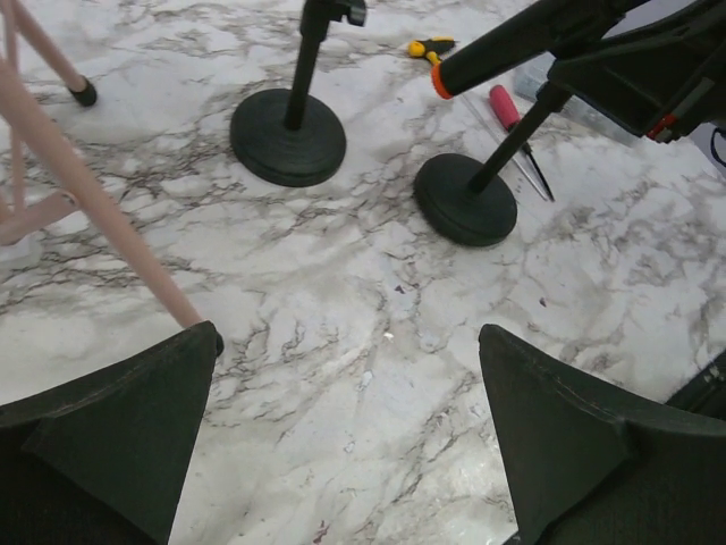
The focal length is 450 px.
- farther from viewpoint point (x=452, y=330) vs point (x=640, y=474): point (x=452, y=330)
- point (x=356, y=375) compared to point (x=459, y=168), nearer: point (x=356, y=375)
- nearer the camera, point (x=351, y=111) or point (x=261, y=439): point (x=261, y=439)
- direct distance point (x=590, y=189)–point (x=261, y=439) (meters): 0.477
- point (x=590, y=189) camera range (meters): 0.545
